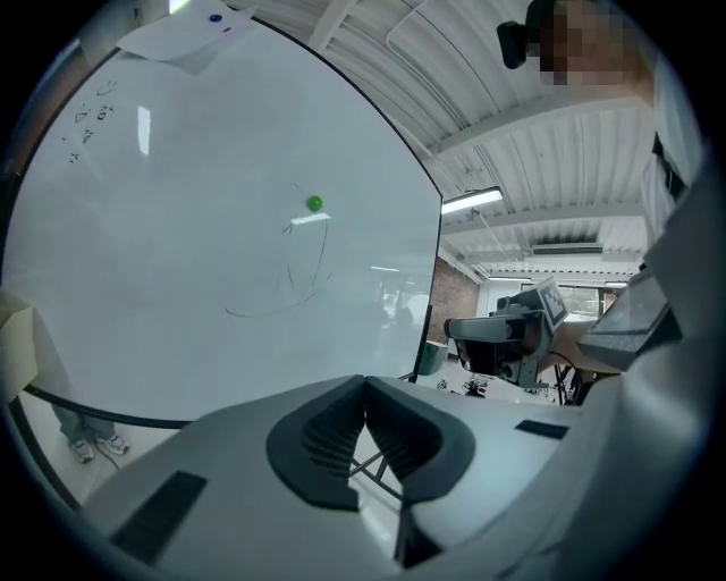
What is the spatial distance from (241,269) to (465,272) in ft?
16.930

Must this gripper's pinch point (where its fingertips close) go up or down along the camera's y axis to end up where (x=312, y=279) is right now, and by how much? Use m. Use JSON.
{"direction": "up", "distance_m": 0.076}

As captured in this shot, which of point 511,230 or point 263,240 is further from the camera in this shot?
point 511,230

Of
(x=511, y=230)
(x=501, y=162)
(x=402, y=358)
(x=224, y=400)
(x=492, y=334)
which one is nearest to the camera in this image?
(x=492, y=334)

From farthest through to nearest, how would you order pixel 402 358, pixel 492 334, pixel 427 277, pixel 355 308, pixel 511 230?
pixel 511 230 > pixel 427 277 > pixel 402 358 > pixel 355 308 > pixel 492 334

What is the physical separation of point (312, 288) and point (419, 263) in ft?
1.571

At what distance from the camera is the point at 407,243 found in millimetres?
600

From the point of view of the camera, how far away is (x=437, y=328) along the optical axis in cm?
391.6

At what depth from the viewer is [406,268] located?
24.07 inches

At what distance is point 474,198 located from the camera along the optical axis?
5.479ft

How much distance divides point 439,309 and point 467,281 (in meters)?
1.712

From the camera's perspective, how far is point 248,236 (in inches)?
9.69

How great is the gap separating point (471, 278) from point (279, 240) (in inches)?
224.00

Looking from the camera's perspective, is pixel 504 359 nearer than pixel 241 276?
Yes

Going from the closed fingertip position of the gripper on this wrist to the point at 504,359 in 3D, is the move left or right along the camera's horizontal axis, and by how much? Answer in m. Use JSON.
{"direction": "right", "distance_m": 0.188}

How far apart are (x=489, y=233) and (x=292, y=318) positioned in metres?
3.953

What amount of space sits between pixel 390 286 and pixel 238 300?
423 millimetres

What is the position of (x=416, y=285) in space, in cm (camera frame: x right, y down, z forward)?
(21.3, -2.1, 67.9)

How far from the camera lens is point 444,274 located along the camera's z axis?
13.020ft

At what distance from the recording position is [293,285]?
1.038 feet

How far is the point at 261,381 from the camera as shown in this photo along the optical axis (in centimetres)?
27.9

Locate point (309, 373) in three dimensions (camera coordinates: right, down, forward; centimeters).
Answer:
(-12.6, 19.1, 35.9)

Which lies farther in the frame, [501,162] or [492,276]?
[492,276]

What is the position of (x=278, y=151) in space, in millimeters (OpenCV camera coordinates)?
(-162, -263, 251)

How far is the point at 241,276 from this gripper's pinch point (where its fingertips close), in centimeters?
26.1

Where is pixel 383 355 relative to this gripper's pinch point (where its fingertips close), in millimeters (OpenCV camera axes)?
(60, 172, 457)

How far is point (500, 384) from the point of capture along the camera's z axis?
2723mm
